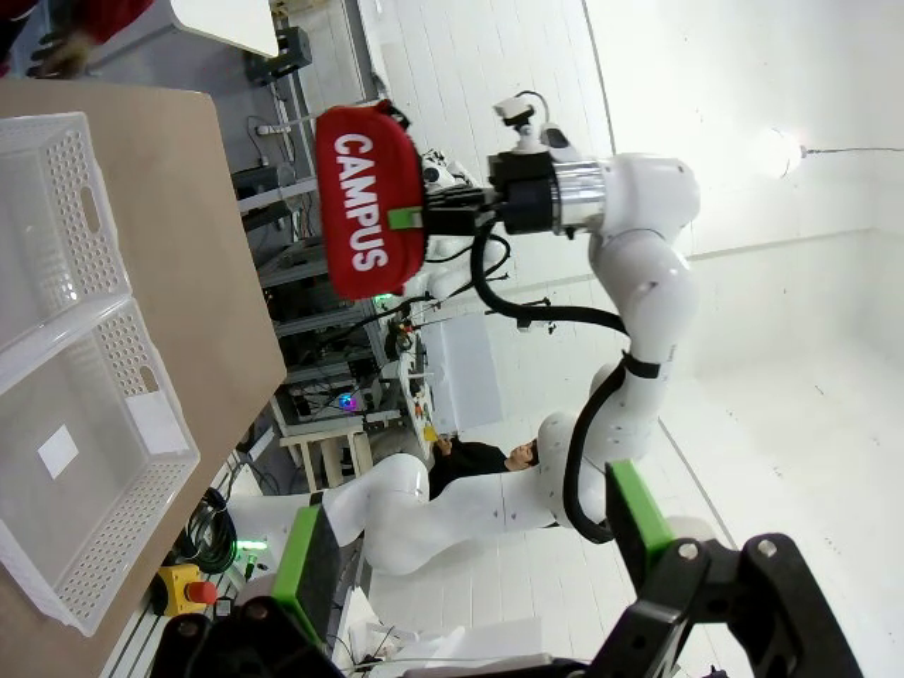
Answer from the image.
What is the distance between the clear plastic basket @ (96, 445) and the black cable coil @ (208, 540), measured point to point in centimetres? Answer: About 41.4cm
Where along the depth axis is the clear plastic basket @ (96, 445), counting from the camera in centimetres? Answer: About 46.3cm
